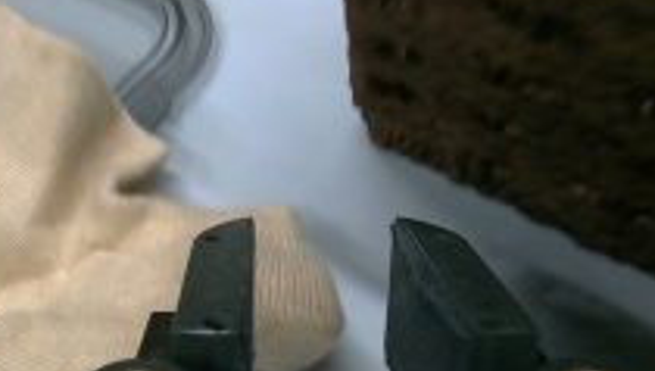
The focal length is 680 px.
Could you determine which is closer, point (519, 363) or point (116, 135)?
point (519, 363)

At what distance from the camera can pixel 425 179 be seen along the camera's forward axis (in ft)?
0.51

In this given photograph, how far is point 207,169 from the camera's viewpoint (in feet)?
0.52

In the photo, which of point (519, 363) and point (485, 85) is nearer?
point (519, 363)

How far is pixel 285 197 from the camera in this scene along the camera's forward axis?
153 mm

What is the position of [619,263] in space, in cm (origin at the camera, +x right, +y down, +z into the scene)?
(5.7, 1.6, 13.9)

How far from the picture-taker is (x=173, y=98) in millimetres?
170

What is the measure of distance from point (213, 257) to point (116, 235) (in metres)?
0.05

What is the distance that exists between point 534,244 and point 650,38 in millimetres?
52

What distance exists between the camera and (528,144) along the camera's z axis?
0.13 m

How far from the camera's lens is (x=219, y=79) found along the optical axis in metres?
0.17

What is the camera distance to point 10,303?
12.0cm

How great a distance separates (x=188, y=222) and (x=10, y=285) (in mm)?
36

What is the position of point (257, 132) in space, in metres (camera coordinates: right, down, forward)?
(-0.017, -0.013, 0.164)

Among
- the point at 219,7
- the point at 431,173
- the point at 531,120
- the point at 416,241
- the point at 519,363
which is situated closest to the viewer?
the point at 519,363

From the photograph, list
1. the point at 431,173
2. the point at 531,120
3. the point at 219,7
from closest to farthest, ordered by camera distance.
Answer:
the point at 531,120
the point at 431,173
the point at 219,7

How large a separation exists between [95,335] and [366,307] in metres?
0.05

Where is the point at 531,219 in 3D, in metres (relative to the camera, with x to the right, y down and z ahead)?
(0.042, 0.007, 0.145)

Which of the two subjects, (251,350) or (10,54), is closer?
(251,350)

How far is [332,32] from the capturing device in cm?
18.2

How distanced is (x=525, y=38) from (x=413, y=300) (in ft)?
0.17

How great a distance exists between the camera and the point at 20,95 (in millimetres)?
134
